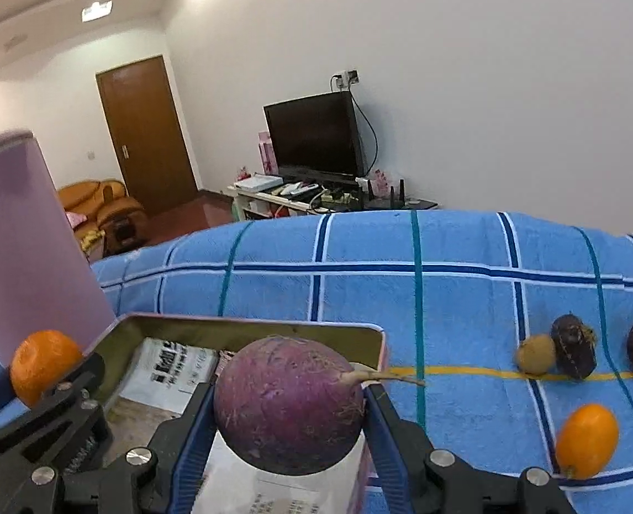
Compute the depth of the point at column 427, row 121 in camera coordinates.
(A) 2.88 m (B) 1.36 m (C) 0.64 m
B
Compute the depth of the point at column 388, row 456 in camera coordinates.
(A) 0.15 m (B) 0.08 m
B
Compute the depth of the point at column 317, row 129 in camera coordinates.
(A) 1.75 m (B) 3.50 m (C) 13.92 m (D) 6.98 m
A
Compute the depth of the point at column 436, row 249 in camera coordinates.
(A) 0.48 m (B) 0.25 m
B
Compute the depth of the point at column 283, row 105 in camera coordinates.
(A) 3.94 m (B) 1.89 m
B
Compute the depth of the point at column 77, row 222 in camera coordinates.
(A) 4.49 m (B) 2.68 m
B
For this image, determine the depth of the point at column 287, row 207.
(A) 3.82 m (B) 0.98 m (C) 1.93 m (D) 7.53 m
C
